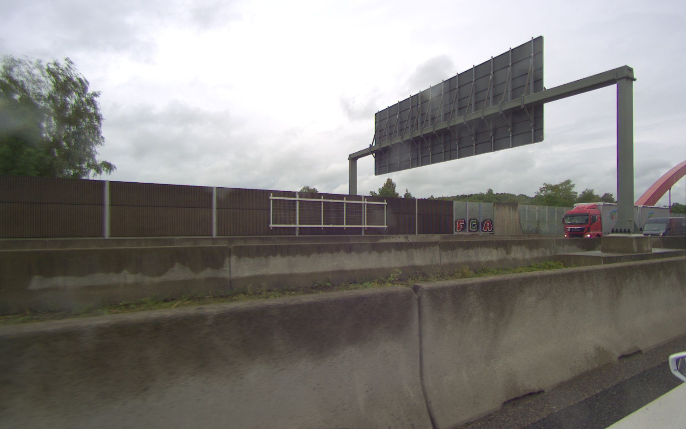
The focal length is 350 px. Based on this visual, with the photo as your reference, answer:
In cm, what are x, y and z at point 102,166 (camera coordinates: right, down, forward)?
(-2394, -481, 3469)

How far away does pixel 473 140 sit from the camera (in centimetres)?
2032

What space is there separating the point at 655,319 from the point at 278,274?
21.0 ft

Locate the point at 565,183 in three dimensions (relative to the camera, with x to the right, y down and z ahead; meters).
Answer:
(36.46, -5.32, 58.33)

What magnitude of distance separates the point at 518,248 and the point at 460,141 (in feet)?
33.7

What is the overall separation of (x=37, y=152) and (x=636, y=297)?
35337 millimetres

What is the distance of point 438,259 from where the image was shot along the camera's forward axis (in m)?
10.3

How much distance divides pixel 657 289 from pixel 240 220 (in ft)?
75.1

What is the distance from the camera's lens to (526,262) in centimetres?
1219

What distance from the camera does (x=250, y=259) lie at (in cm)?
751

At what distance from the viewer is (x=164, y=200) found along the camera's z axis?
871 inches

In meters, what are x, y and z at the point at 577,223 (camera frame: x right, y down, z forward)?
(22.96, 0.60, 34.86)

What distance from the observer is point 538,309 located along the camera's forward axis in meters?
3.48

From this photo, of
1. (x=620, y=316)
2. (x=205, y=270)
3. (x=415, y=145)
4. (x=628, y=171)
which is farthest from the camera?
(x=415, y=145)

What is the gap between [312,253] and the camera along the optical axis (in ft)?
27.1

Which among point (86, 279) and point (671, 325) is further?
point (86, 279)

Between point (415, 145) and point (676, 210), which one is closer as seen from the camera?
point (676, 210)

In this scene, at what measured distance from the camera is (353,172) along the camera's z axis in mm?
30734

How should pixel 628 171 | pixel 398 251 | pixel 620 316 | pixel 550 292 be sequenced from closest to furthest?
pixel 550 292 → pixel 620 316 → pixel 398 251 → pixel 628 171

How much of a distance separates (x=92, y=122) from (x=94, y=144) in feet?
9.14

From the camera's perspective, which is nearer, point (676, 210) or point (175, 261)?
point (175, 261)

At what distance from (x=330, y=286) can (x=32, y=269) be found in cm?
526

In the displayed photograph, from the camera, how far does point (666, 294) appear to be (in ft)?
16.5
